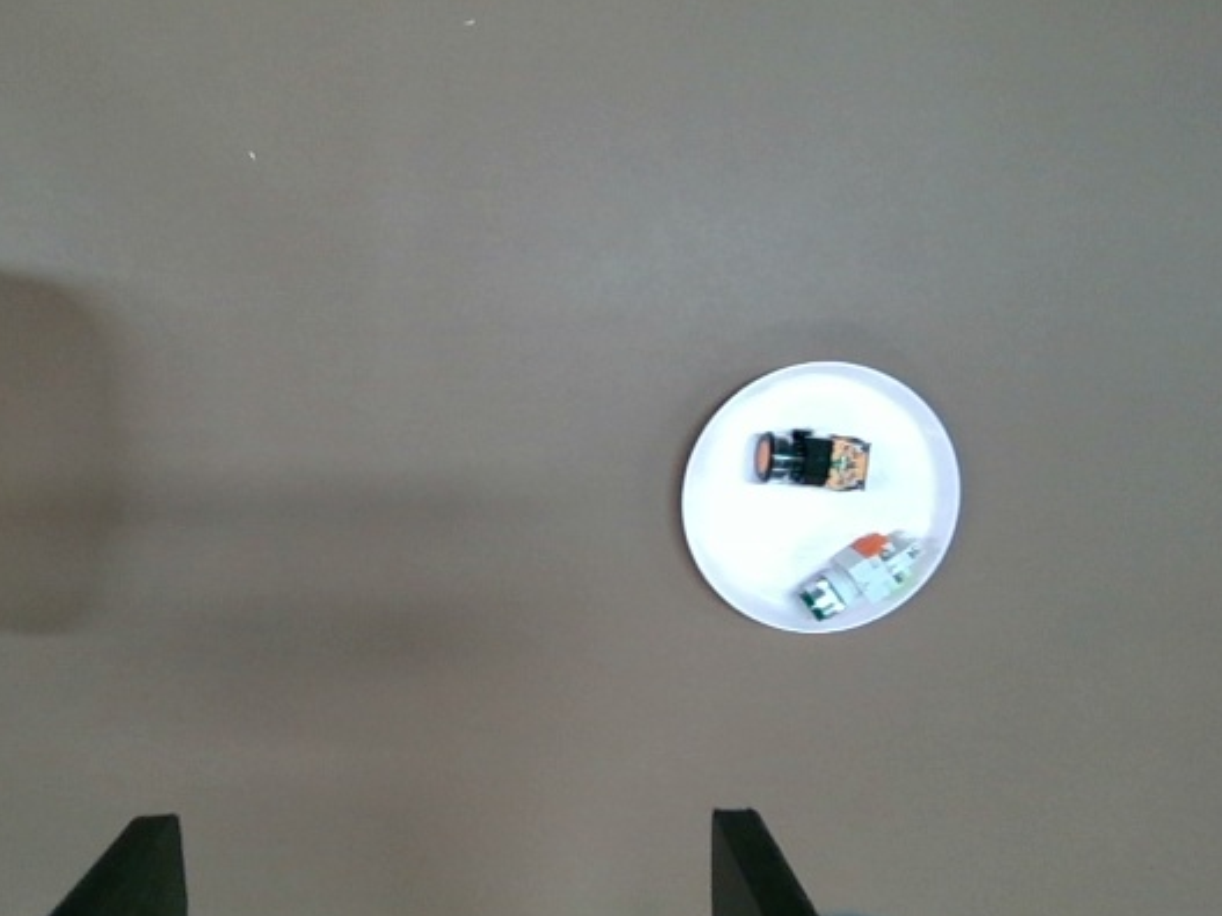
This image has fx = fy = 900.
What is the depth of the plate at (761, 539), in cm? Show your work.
True size ~ 18.7 cm
Edge pixels: (682, 497), (958, 497)
Size in pixels = 958 - 682 = 276 px
Depth = focal length * true size / size in pixels = 900 * 18.7 / 276 = 61.0 cm
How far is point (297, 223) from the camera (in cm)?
60.4
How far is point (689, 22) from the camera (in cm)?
57.5
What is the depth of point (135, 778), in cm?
67.2
